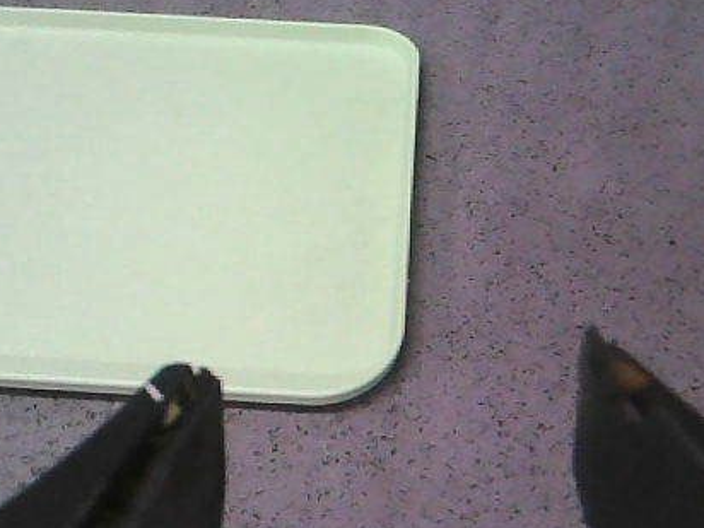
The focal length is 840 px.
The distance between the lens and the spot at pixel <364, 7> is 21.1 inches.
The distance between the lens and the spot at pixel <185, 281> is 14.8 inches.
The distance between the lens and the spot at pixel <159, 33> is 20.0 inches.
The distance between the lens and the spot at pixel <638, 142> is 17.3 inches.
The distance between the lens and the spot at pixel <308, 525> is 11.9 inches.
